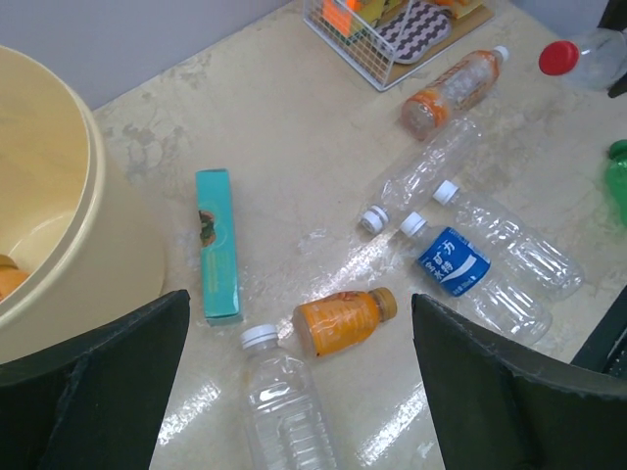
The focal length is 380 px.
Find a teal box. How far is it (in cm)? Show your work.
Position in the image: (218, 254)
Edge pixels: (211, 170), (223, 323)
Size in the image = sqrt((223 - 211)**2 + (323 - 170)**2) = 153 px
True size ~ 18.9 cm
Depth = focal length * true size / size in the image = 380 * 18.9 / 153 = 46.9 cm
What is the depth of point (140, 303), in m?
0.398
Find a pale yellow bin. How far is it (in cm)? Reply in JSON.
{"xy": [76, 227], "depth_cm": 24.2}
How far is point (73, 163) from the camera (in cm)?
41.9
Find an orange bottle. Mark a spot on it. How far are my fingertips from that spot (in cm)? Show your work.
Where the fingertips would meet: pixel (298, 301), depth ~ 14.8 cm
Orange bottle: pixel (340, 320), depth ~ 41.9 cm
Ahead = object depth - fingertip depth = 41.9 - 14.8 = 27.1 cm
Right of the fingertips ~ 3.1 cm
Down from the fingertips ~ 6.6 cm
Distance = sqrt(ahead**2 + right**2 + down**2) = sqrt(27.1**2 + 3.1**2 + 6.6**2) = 28.1 cm
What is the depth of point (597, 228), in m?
0.568
